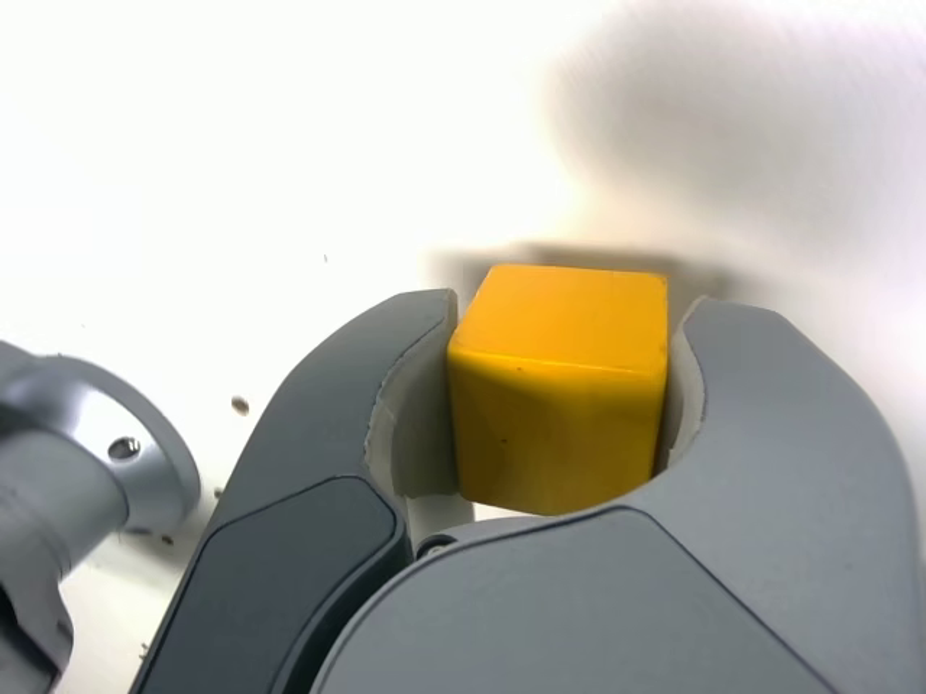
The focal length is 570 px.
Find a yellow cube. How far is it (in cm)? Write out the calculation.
Location: (560, 383)
Opposite edges: (447, 386), (664, 395)
Size in the image = √((664 - 447)² + (395 - 386)²) = 217 px
Real size ≈ 3.9 cm
Distance = focal length × real size / size in the image = 570 × 3.9 / 217 = 10.2 cm
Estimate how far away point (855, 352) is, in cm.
15.0
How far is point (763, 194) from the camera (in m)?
0.138
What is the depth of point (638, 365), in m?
0.097
